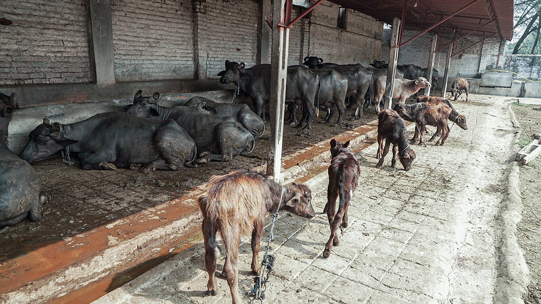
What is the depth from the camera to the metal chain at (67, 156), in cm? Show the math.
Opposite edges: (65, 146), (72, 165)
Actual size across the line of sight ≈ 35.5 cm
Apparent size = √((72 - 65)² + (165 - 146)²) = 20 px
Focal length ≈ 350 px
Distance = focal length × actual size / apparent size = 350 × 35.5 / 20 = 621.2 cm
